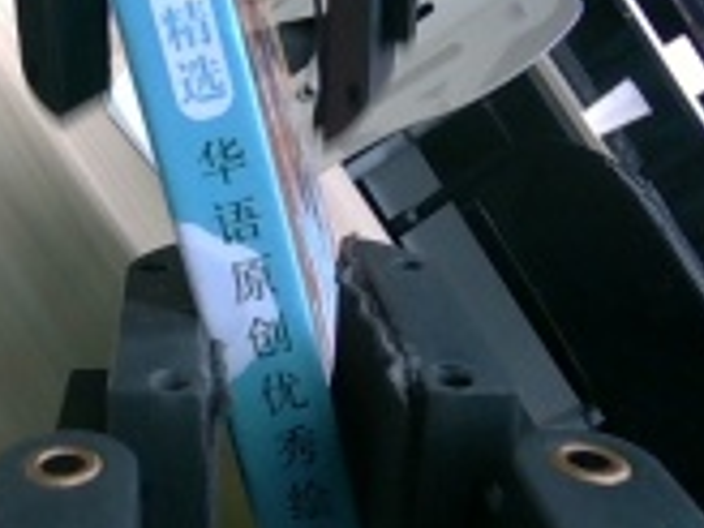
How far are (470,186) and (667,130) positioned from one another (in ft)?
3.620

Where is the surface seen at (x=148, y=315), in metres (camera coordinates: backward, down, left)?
(-0.088, 0.005, 0.020)

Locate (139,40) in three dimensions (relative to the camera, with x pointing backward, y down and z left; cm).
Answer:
(-8.4, -2.1, 2.0)

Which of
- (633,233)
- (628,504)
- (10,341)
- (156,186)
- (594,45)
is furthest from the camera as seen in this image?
(594,45)

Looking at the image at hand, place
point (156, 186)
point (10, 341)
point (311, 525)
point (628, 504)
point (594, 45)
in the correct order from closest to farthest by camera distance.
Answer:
point (628, 504) < point (311, 525) < point (10, 341) < point (156, 186) < point (594, 45)

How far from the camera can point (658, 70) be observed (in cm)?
208.8

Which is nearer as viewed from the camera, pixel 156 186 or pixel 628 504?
pixel 628 504

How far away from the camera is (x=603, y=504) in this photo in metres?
0.069

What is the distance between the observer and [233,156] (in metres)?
0.087

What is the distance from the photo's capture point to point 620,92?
70.22 inches

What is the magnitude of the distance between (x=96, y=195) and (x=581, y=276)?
0.908 metres

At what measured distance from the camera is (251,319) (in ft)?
0.293

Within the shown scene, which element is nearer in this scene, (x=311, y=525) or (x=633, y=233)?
(x=311, y=525)

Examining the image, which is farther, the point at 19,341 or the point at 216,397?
the point at 19,341

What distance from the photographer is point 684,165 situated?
219.7cm

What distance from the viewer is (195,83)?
8.5 centimetres

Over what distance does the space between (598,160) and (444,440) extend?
1.114 meters

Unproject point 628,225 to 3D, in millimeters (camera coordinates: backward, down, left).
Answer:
(-1139, -45, -310)

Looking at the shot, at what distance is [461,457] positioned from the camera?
0.257 ft

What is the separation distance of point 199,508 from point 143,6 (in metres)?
0.045

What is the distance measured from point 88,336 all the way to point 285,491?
0.677 ft

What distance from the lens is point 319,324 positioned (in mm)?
97

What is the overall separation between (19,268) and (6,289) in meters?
0.013
